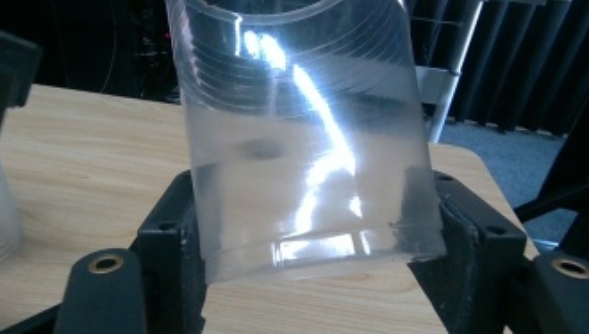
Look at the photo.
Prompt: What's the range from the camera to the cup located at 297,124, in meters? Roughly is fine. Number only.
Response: 0.07

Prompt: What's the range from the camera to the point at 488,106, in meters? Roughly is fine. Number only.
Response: 2.12

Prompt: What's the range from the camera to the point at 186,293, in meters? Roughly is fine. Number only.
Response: 0.07

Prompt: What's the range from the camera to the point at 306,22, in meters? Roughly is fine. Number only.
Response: 0.08

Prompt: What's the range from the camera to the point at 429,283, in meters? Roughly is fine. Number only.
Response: 0.09

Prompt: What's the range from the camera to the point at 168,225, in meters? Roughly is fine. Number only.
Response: 0.07

